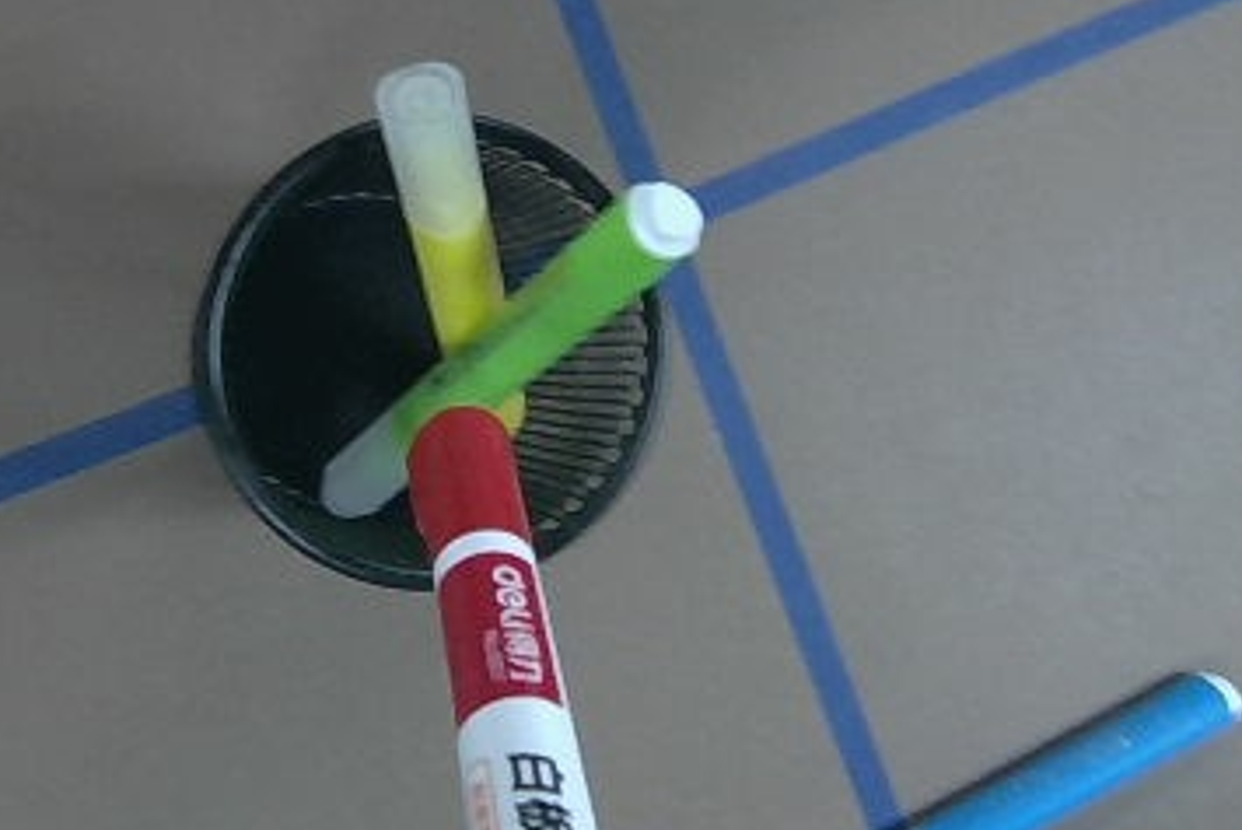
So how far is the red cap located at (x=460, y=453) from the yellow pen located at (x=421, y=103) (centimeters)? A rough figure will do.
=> approx. 6 cm
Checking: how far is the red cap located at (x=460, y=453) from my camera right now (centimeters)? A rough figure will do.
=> approx. 28 cm
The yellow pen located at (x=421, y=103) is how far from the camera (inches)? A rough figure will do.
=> approx. 12 in
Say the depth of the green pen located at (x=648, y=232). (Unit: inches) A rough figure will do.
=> approx. 11 in
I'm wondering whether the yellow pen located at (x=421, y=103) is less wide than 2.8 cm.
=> yes
